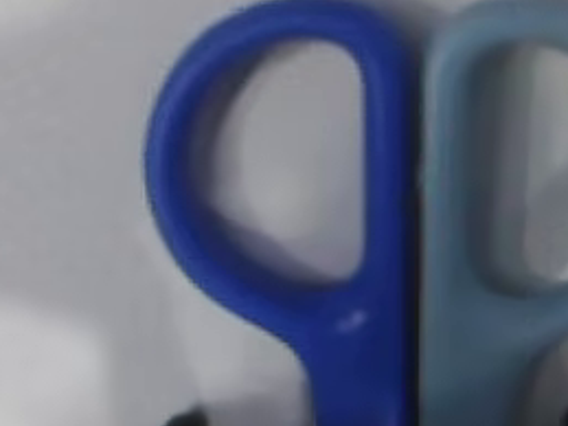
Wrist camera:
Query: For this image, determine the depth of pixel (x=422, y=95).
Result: 10.6 cm
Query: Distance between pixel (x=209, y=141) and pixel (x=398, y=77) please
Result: 2.1 cm
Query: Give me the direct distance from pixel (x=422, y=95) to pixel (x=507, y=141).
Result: 1.1 cm
